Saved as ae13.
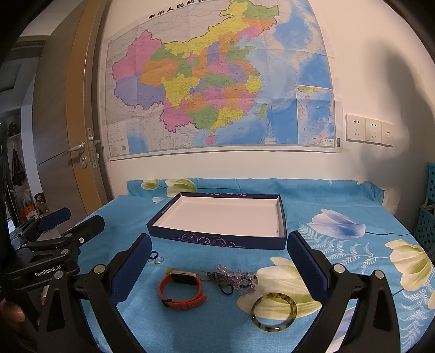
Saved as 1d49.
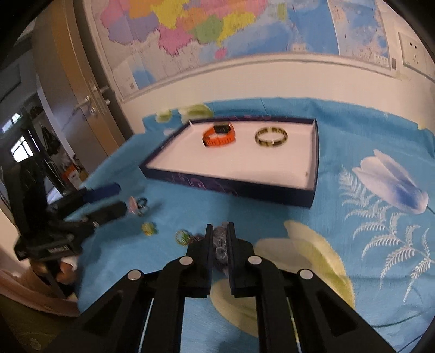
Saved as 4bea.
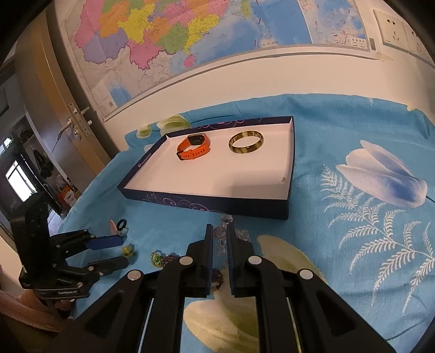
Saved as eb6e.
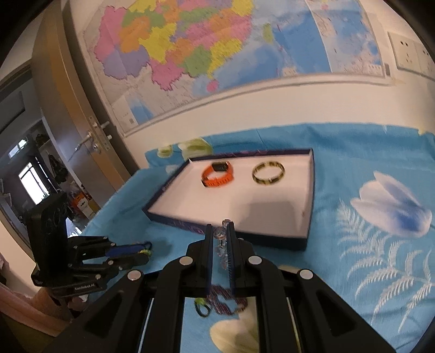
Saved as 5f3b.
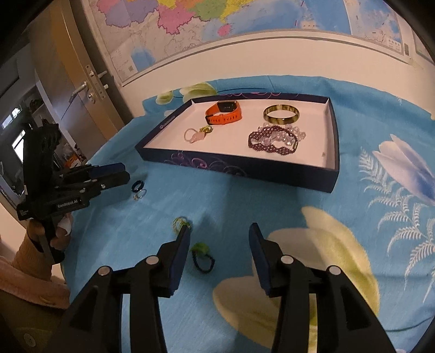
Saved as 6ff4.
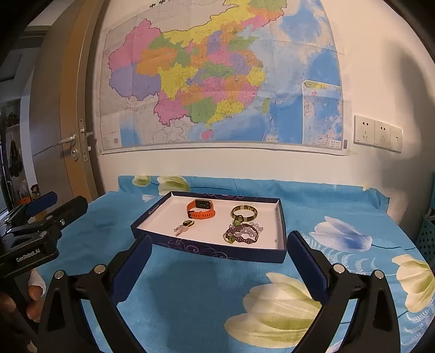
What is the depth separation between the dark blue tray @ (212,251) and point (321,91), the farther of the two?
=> Around 0.084 metres, I think.
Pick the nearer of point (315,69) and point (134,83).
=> That's point (315,69).
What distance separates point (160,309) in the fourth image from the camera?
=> 0.042 metres.
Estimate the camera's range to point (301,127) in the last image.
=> It's 0.403 metres away.
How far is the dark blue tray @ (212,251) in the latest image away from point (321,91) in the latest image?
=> Just about 0.488 metres.
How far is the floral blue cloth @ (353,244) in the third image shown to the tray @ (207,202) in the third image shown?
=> ~0.163 metres
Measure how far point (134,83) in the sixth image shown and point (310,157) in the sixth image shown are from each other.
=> Best guess: 0.643 metres.
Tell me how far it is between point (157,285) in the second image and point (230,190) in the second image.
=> Best guess: 0.166 metres.
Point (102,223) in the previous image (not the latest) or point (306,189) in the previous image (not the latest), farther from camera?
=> That would be point (102,223) in the previous image (not the latest).
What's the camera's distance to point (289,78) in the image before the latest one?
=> Its depth is about 0.277 metres.
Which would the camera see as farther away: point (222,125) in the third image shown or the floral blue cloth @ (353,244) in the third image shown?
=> Point (222,125) in the third image shown is further.
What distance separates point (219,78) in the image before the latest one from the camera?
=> Somewhere near 0.365 metres.
